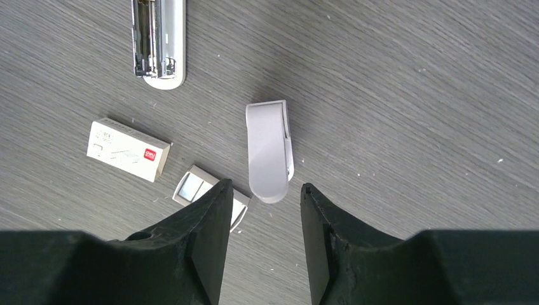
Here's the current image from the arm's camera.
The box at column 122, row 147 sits 12 centimetres from the gripper's fingertips.
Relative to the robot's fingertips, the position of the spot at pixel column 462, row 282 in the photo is lower.
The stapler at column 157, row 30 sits 12 centimetres from the gripper's fingertips.
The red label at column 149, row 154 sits 10 centimetres from the gripper's fingertips.
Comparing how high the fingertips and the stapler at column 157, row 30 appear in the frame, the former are lower.
